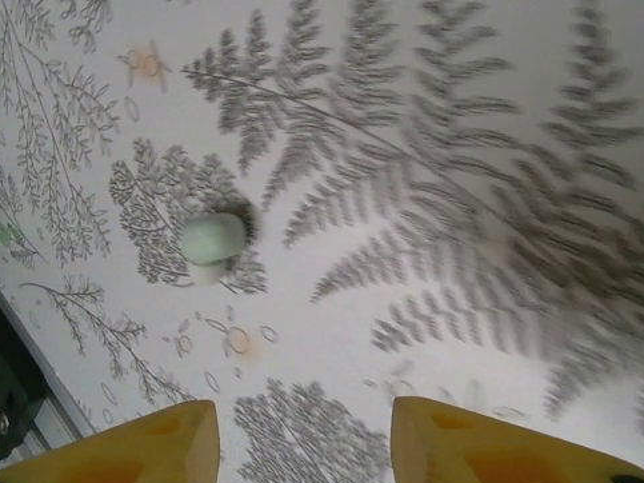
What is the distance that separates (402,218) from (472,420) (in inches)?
2.50

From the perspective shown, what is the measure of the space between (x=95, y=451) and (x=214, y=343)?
0.355ft

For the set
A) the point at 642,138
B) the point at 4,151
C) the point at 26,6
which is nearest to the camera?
the point at 642,138

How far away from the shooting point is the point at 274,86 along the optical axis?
0.147m

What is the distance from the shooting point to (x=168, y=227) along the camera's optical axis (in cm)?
18.0

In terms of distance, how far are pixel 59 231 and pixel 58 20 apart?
3.31 inches

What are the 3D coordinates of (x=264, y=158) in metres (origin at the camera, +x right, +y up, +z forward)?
(-0.017, 0.025, 0.153)

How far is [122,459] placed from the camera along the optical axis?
0.232 feet

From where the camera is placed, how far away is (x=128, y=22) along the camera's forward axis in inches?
6.71

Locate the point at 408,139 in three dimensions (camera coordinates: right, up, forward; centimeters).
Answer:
(2.1, 2.5, 13.0)

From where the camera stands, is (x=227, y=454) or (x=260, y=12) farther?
(x=227, y=454)

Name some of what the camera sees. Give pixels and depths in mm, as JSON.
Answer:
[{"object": "loose mint earbud", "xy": [212, 238], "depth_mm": 154}, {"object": "table", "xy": [468, 104], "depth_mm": 121}]

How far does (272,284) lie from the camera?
0.528 feet

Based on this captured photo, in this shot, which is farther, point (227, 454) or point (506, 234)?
point (227, 454)

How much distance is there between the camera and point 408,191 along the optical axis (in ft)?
0.436

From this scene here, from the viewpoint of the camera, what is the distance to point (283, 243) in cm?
15.6

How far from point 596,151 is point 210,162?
108 mm

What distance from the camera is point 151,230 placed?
7.26 inches
